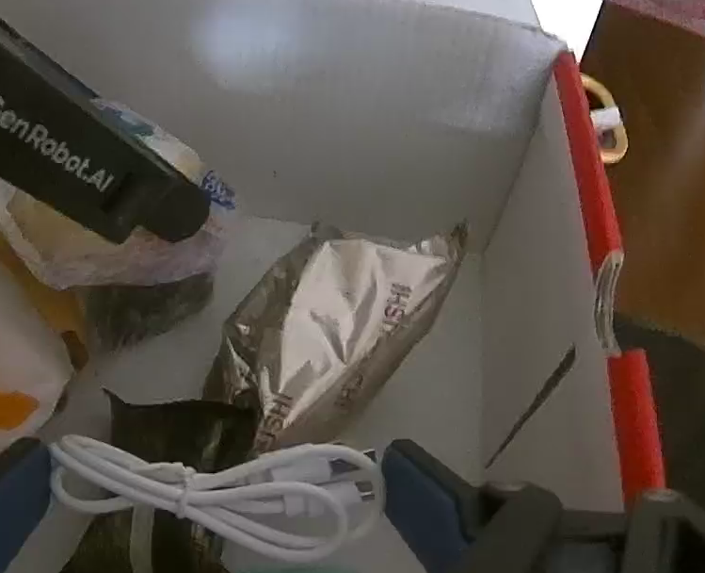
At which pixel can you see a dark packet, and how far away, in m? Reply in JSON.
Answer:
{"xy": [161, 548], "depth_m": 0.177}

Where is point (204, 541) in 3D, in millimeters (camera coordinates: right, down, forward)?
(-38, 70, 179)

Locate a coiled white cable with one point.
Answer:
(142, 482)

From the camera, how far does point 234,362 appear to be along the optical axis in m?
0.21

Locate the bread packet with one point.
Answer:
(86, 247)

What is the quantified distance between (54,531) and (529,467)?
0.15 metres

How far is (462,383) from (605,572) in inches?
6.98

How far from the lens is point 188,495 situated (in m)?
0.13

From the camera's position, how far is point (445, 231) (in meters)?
0.29

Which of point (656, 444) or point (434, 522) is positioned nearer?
point (434, 522)

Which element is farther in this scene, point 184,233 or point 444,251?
point 444,251

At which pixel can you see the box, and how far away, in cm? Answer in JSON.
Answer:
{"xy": [236, 68], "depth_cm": 23.9}

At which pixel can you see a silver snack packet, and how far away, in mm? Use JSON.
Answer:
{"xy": [330, 332], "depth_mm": 209}

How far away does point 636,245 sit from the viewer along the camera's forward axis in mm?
1487

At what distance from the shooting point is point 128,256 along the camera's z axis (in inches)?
7.41

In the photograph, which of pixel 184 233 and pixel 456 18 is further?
pixel 456 18

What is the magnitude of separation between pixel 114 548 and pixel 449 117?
182 mm

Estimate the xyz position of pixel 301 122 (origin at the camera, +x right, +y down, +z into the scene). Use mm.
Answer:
(-18, -61, 256)

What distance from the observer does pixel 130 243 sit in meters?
0.19

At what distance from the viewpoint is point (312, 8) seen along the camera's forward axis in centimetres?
22.0

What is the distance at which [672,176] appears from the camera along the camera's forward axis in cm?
166.8

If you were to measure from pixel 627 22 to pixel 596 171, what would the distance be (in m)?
2.30
